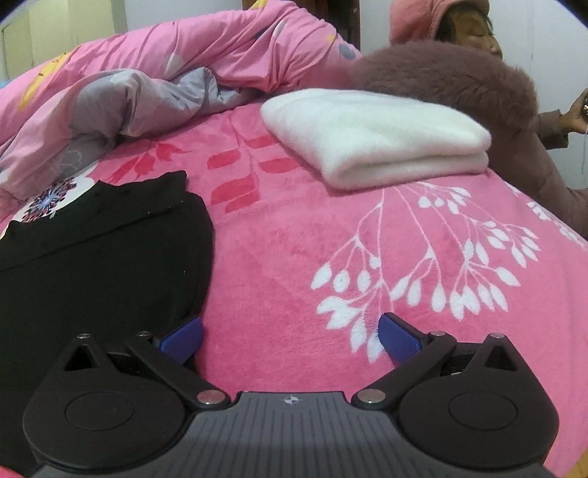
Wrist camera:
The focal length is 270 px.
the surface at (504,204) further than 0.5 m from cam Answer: Nope.
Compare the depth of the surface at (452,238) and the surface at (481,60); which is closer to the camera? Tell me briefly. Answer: Should be the surface at (452,238).
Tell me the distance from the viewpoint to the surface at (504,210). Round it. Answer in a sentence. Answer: I'd say 0.20 m.
